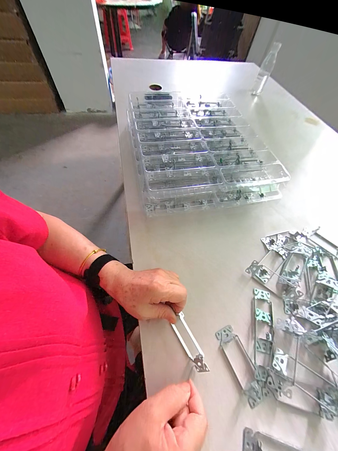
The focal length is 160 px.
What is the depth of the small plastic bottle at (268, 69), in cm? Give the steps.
Edges: (278, 42), (254, 95)
Physical size ≈ 26.4 cm
Size in pixels = √((278 - 254)² + (95 - 42)²) = 58 px
Depth = focal length × physical size / size in pixels = 160 × 26.4 / 58 = 72.8 cm
